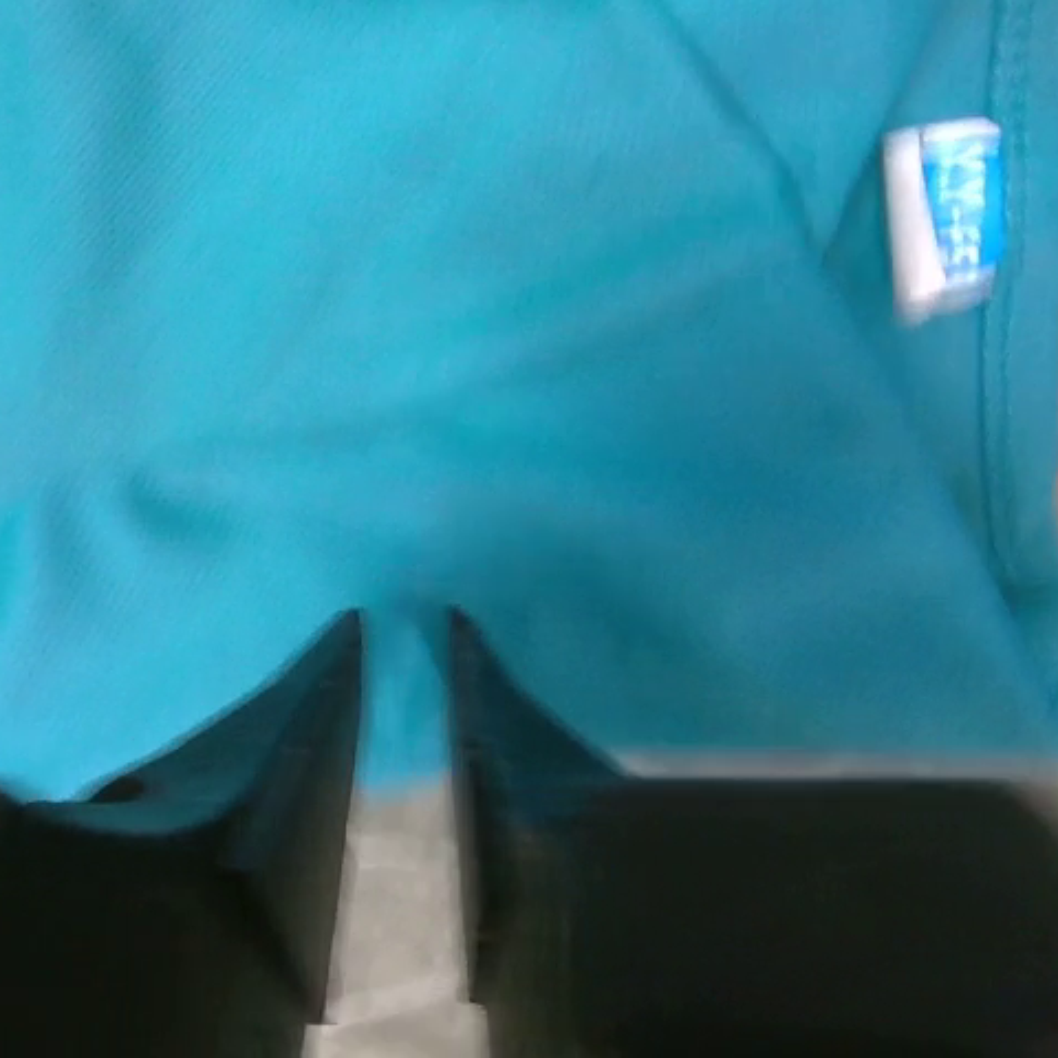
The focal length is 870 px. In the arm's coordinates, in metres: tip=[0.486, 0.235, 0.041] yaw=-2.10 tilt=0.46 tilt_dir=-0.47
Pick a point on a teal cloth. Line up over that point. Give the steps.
Teal cloth: at (159, 331)
Going straight down, the gripper lands at: (404, 618)
Gap right in the image ≈ -0.040 m
Gap up in the image ≈ 0.048 m
Image right, in the arm's axes = (cos(yaw), sin(yaw)) = (cos(-2.10), sin(-2.10)) = (-0.505, -0.863)
Image up, in the arm's axes = (-sin(yaw), cos(yaw)) = (0.863, -0.505)
Move = gap right × image right + gap up × image up = -0.040 × (-0.505, -0.863) + 0.048 × (0.863, -0.505) = (0.062, 0.010) m
New position = tip + move = (0.486, 0.235) + (0.062, 0.010) = (0.548, 0.245) m
Length of the move = √(0.062² + 0.010²) = 0.063 m
Lined up already (within 0.02 m)? 0.063 ≥ 0.02, so no
